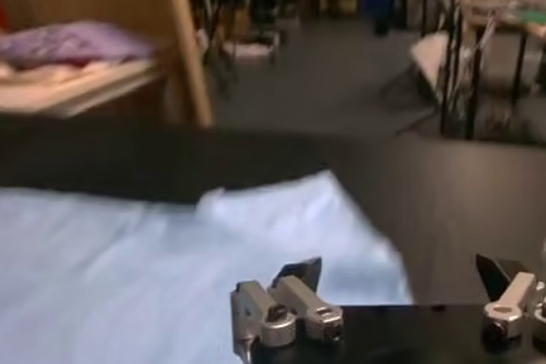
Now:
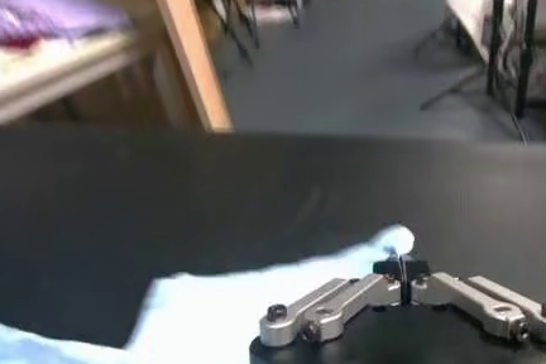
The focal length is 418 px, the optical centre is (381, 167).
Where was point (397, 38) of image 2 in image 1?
[366, 80]
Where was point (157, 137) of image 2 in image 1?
[202, 128]
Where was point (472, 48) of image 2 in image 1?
[430, 93]
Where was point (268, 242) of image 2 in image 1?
[281, 177]
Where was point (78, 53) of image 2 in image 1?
[117, 73]
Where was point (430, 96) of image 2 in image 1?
[392, 132]
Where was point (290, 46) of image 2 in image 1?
[266, 80]
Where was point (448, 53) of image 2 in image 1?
[410, 97]
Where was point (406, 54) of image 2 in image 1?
[373, 95]
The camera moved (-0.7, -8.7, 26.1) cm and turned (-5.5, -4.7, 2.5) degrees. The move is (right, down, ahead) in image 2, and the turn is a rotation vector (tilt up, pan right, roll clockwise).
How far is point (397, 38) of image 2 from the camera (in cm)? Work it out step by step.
In image 1: (366, 80)
Lens distortion: small
Without the rotation = (366, 80) rotated by (5.5, 4.7, -2.5) degrees = (396, 37)
Parallax in x = 396 − 397 = -1 px, too small to triangulate
Depth by eye ≈ 341.8 cm
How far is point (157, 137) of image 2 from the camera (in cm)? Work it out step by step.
In image 1: (202, 128)
Lens distortion: small
Without the rotation = (202, 128) rotated by (5.5, 4.7, -2.5) degrees = (237, 96)
Parallax in x = 237 − 157 = 80 px
Pixels from centre = 237 − 381 = -144 px
Depth = (focal length × move right − pixels from centre × move ahead) / parallax = (418 × (-0.7) − (-144) × 26.1) / 80 = (-292.6 − (-3758.4)) / 80 = 3465.8 / 80 = 43.3 cm
